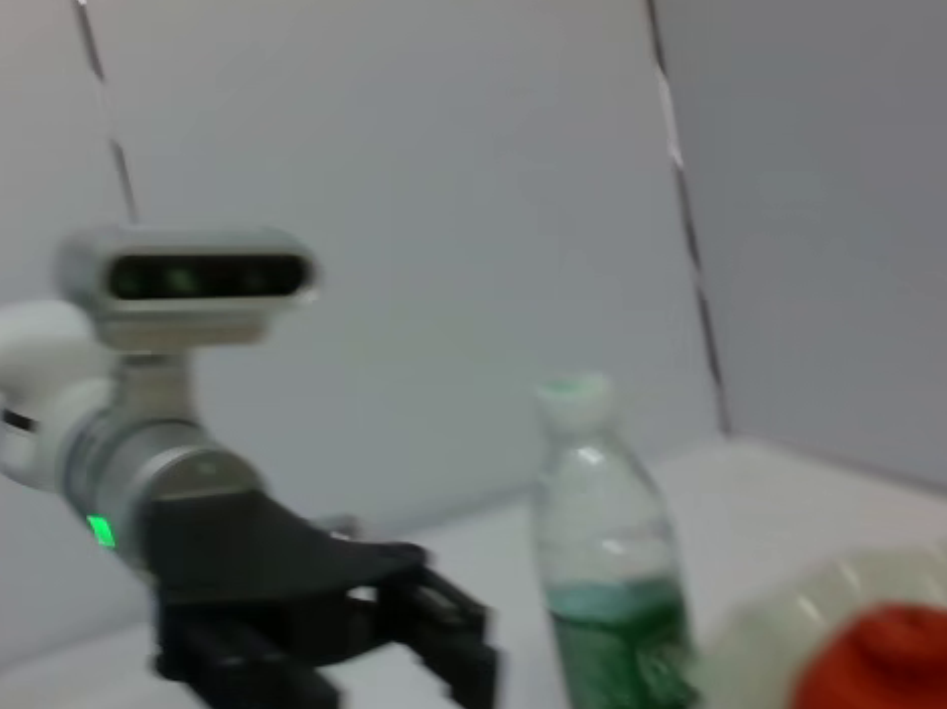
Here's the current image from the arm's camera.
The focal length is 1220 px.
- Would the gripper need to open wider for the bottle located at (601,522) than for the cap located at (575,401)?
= yes
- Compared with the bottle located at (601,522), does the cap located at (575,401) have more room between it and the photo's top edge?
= no
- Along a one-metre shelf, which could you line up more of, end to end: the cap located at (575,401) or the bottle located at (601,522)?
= the cap
